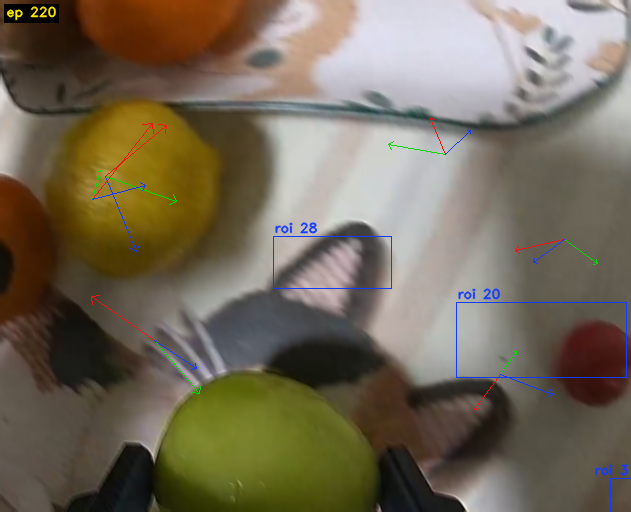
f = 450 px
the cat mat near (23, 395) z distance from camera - 16.7 centimetres.
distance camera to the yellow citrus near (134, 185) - 11.8 centimetres.
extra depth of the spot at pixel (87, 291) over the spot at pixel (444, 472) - 3.5 centimetres.
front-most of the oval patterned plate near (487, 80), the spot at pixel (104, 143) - The spot at pixel (104, 143).
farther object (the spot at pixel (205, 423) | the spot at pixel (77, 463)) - The spot at pixel (77, 463).
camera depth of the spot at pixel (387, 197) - 15.4 centimetres.
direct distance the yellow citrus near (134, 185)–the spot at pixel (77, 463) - 12.2 centimetres.
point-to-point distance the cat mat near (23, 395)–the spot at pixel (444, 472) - 17.8 centimetres.
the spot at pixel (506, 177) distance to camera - 14.8 centimetres.
